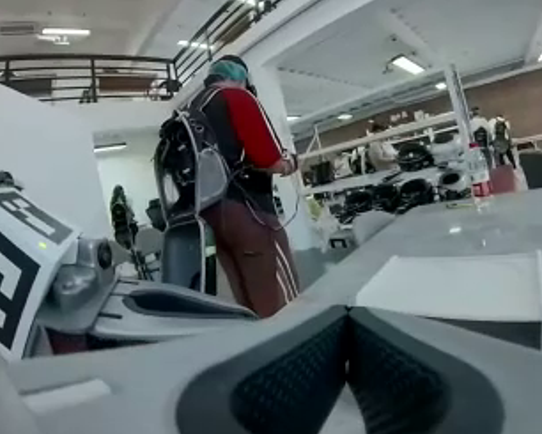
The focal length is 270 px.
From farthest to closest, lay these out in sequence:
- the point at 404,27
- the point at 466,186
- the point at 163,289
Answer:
the point at 404,27 → the point at 466,186 → the point at 163,289

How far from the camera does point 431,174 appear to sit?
2.14 metres

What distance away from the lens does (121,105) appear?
459.9cm

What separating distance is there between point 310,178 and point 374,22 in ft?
7.28

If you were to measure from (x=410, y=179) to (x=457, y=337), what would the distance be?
2.69 m

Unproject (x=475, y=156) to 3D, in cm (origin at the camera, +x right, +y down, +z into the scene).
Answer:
(64.9, -18.4, 67.5)

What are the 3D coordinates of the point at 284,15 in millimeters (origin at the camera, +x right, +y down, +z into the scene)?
(18, -2125, 2415)

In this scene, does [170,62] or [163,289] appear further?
[170,62]

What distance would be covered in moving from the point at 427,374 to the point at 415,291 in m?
0.32

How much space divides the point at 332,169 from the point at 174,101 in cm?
329.5

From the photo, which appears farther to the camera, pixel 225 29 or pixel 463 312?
pixel 225 29

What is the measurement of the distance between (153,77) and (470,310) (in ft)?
20.04

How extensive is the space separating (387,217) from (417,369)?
3.314 ft

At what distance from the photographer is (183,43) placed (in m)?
4.59

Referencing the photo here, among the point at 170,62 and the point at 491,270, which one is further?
the point at 170,62

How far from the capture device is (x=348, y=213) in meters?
2.87

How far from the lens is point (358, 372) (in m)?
0.10

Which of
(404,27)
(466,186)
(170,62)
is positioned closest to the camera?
(466,186)

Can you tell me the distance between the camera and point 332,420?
27.1 centimetres

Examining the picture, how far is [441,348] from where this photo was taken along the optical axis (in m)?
0.06

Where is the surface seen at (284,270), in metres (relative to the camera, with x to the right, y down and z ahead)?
(0.049, 0.217, 1.112)

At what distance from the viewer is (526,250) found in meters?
0.38

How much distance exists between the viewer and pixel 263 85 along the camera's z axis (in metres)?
3.11
